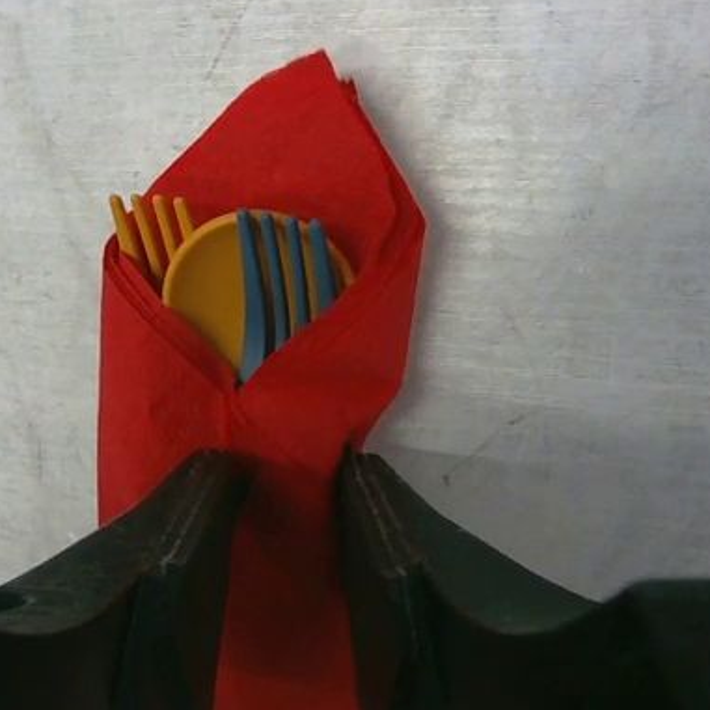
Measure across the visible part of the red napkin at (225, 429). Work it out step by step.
Real size ≈ 5.8 cm
Opposite edges: (99, 419), (362, 440)
Size in pixels = √((362 - 99)² + (440 - 419)²) = 264 px
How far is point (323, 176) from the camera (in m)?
0.147
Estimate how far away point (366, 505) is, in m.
0.109
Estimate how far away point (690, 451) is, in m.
0.134
